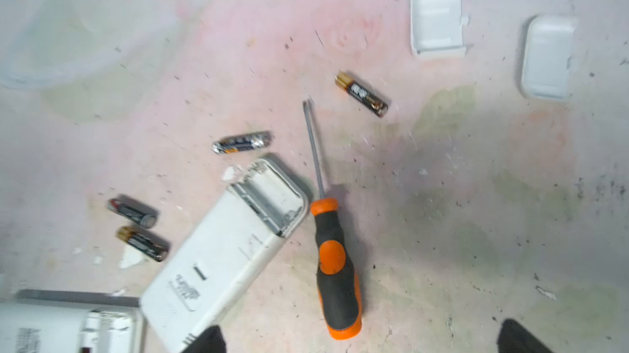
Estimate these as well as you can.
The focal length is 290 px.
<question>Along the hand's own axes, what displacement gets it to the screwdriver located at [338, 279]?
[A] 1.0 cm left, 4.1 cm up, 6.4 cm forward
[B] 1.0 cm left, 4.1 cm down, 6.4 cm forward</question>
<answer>B</answer>
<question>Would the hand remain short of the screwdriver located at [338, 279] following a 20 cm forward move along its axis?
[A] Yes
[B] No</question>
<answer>B</answer>
